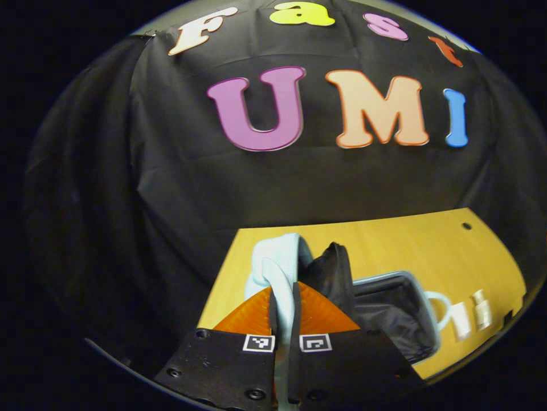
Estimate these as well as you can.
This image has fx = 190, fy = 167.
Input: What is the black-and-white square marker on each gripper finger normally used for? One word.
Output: Tracking
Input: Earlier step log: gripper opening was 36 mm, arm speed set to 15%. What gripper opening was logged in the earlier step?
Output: 36 mm
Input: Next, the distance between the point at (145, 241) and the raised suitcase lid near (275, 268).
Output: 70.0 centimeters.
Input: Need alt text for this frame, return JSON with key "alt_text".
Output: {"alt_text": "Fisheye view of a gripper with orange fingers over a wooden table, in front of a black curtain with colorful letters"}
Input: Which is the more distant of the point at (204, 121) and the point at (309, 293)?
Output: The point at (204, 121).
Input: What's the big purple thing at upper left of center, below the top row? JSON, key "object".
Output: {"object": "letter U"}
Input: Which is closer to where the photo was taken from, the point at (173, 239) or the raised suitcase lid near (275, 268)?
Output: The raised suitcase lid near (275, 268).
